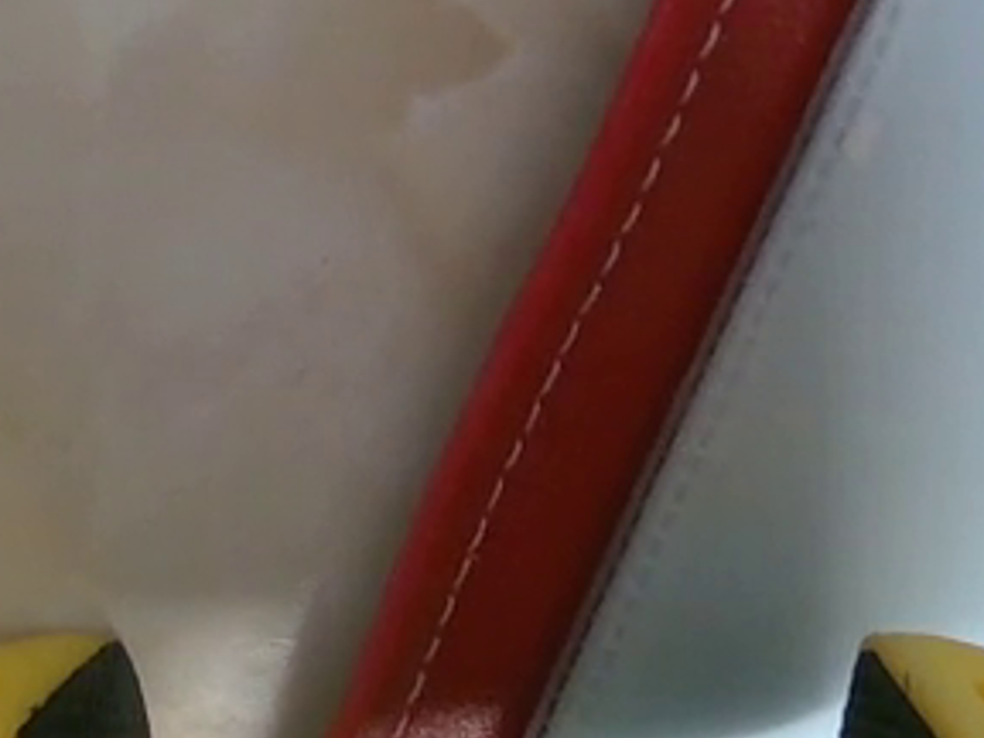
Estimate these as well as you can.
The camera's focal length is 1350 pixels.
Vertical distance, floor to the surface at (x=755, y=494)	0.000 m.
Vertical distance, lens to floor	0.082 m.
